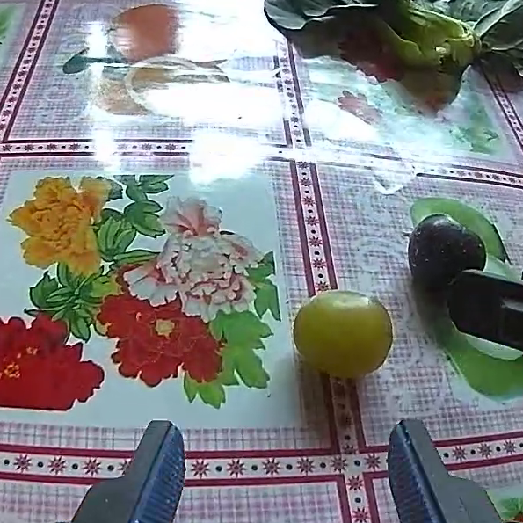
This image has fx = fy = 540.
What does the green fruit at (x=343, y=333) measure across?
a) 2.8 cm
b) 5.2 cm
=> a) 2.8 cm
